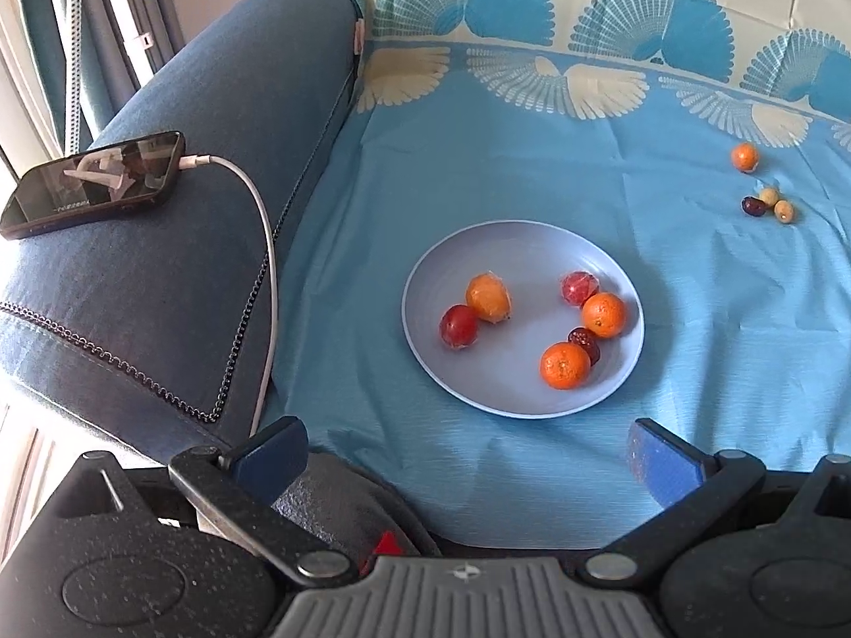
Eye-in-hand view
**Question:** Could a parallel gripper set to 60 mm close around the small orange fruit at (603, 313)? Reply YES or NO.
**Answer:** YES

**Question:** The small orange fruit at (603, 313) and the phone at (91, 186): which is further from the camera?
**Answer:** the small orange fruit

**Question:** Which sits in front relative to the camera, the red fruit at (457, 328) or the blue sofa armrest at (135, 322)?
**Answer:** the blue sofa armrest

